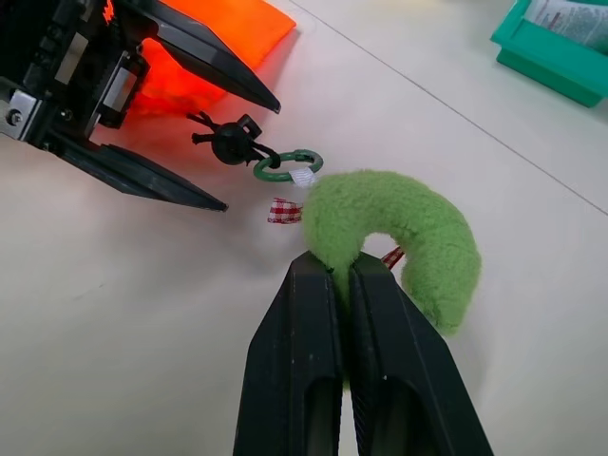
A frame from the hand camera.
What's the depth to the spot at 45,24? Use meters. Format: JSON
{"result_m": 0.129}
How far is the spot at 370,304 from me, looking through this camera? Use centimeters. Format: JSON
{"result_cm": 7.0}
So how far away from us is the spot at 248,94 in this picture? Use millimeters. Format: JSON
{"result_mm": 168}
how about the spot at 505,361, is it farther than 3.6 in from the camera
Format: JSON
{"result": true}
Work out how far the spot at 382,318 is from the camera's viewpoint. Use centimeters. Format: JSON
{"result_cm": 6.7}
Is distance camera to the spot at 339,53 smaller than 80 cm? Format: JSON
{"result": true}
